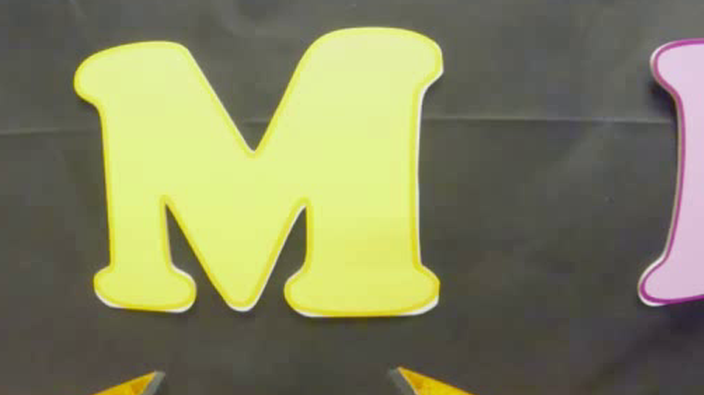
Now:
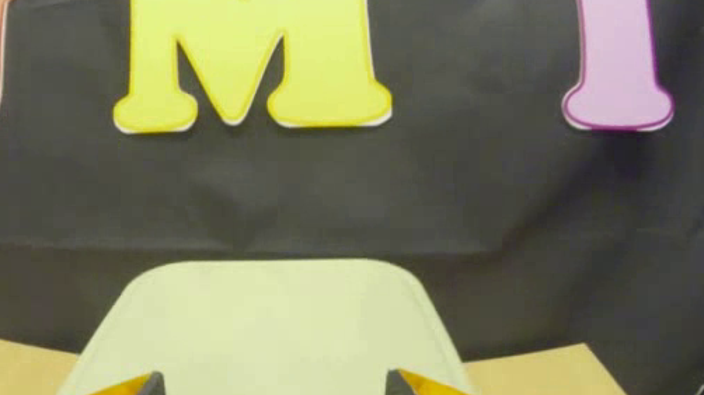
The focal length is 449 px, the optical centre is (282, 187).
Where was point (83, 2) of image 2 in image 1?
[45, 135]
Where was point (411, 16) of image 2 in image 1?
[476, 177]
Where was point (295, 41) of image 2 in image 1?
[320, 215]
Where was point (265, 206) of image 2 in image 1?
[281, 393]
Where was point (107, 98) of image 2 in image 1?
[84, 265]
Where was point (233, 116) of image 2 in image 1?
[241, 302]
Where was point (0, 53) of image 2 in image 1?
out of view
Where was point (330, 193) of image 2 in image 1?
[357, 383]
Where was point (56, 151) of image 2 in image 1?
[33, 316]
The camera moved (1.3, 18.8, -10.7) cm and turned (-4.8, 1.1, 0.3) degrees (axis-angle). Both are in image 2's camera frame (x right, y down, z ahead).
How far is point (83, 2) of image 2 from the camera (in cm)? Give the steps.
Same point in image 1: (45, 135)
Lens distortion: too large to triangulate
Depth ≈ 51.1 cm
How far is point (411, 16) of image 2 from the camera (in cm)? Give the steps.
Same point in image 1: (476, 177)
Lens distortion: too large to triangulate
Depth ≈ 48.1 cm
